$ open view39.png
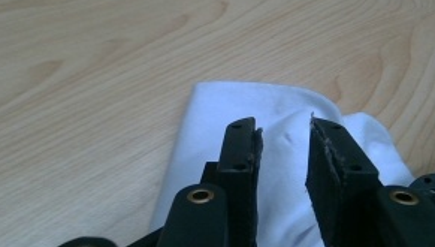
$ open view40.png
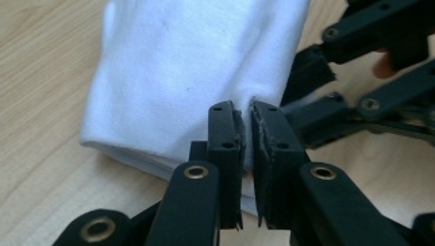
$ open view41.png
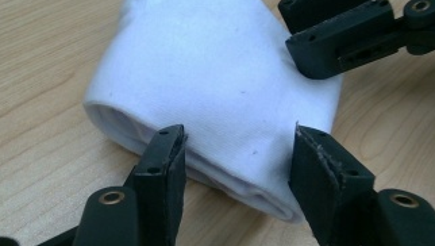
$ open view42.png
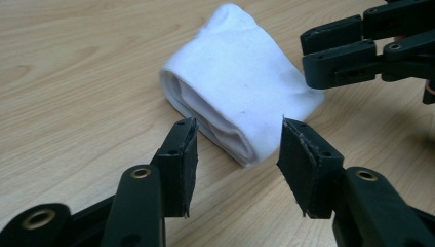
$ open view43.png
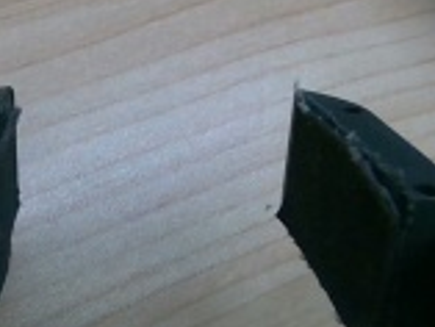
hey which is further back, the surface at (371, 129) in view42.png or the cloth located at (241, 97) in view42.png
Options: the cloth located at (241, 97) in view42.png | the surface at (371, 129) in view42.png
the surface at (371, 129) in view42.png
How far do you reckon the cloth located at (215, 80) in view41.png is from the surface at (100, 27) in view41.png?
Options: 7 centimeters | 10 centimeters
10 centimeters
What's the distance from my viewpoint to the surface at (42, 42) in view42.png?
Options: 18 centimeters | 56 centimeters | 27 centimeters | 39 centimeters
18 centimeters
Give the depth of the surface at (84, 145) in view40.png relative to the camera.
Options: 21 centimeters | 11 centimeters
11 centimeters
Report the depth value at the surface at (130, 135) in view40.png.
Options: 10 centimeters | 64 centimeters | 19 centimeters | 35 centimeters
10 centimeters
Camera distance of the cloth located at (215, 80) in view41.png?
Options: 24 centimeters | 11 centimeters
11 centimeters
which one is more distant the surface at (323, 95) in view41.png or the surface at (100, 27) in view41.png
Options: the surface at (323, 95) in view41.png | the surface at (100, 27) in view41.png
the surface at (100, 27) in view41.png
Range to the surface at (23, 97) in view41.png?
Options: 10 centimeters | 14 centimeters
14 centimeters
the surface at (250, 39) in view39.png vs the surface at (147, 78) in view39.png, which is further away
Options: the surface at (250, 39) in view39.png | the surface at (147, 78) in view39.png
the surface at (250, 39) in view39.png
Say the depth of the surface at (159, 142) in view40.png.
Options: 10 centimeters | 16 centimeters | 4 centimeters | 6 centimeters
10 centimeters
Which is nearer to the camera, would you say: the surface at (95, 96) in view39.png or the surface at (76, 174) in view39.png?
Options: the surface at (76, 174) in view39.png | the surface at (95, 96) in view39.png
the surface at (76, 174) in view39.png
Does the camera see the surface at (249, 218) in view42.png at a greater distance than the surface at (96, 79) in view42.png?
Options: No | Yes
No
